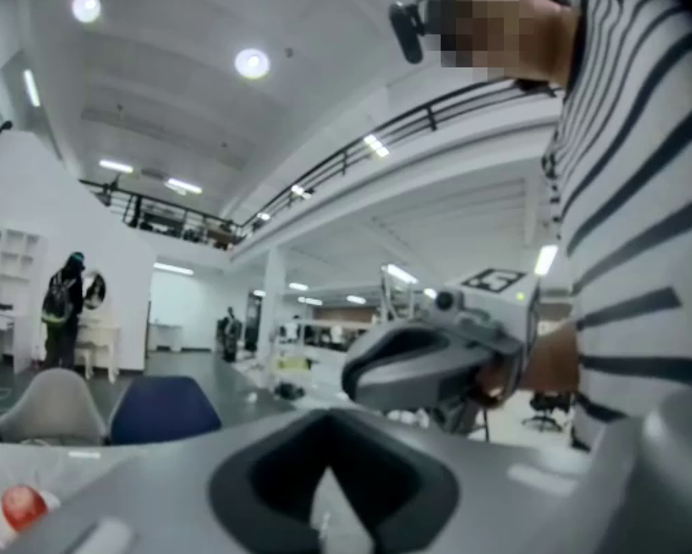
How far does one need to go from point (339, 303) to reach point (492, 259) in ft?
15.357

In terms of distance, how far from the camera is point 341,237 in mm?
3499

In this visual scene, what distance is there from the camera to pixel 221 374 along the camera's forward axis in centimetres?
309.5

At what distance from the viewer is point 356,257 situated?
4.236 m

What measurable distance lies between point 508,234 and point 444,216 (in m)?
1.117

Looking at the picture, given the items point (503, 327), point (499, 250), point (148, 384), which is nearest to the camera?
point (503, 327)

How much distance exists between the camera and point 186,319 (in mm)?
4548

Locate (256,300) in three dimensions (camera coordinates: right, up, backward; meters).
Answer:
(-2.736, -0.675, -5.902)

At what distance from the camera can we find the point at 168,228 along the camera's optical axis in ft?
13.455

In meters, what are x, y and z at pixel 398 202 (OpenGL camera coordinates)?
(0.560, 0.787, -2.156)

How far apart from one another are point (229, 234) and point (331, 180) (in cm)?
346.0

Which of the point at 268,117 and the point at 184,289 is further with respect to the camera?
the point at 184,289

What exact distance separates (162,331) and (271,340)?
12.197 feet

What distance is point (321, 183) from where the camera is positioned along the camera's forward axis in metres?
3.406

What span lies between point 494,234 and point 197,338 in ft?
23.006

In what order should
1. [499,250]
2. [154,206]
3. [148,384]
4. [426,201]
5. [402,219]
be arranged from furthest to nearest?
[154,206]
[499,250]
[402,219]
[426,201]
[148,384]

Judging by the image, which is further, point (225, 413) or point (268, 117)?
point (268, 117)

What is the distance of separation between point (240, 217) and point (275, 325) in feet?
19.243

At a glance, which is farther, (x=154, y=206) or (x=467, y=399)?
(x=154, y=206)

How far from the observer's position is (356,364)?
0.136 metres

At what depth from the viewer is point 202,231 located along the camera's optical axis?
467.1cm

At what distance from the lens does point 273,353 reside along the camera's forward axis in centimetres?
293.0

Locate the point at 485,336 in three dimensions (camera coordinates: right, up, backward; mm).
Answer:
(115, -45, -150)
